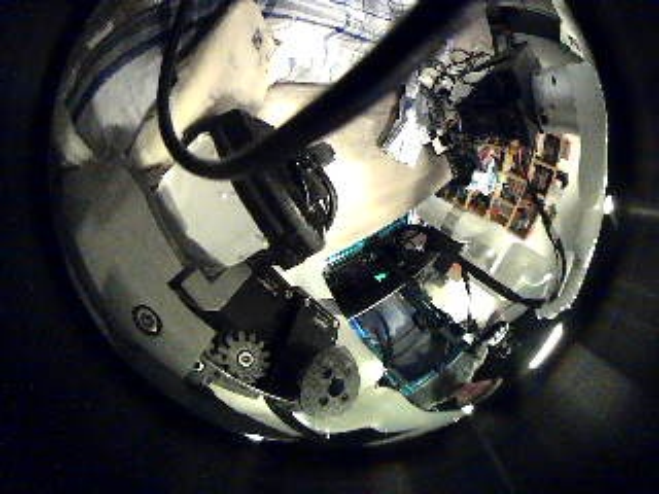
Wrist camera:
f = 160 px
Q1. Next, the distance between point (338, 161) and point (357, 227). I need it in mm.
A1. 136 millimeters.

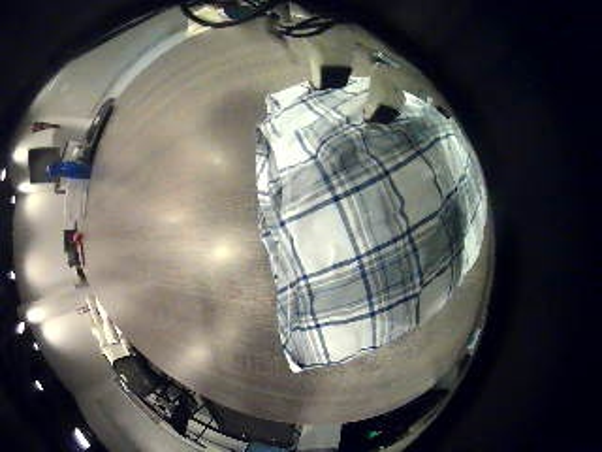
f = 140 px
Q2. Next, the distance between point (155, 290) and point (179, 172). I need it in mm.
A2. 158 millimeters.

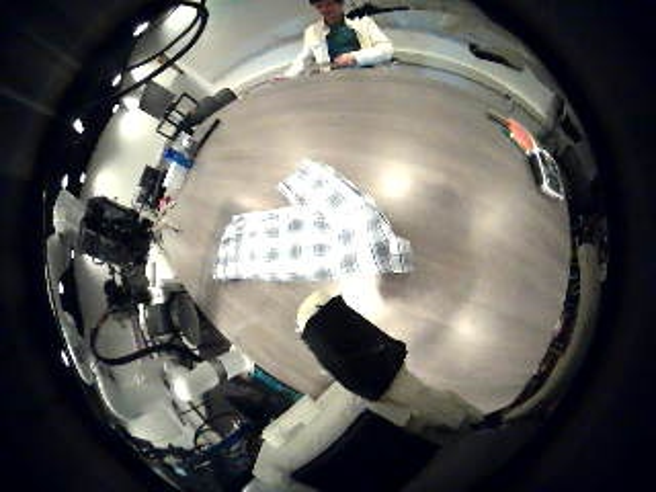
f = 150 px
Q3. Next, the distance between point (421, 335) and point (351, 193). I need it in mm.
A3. 335 millimeters.

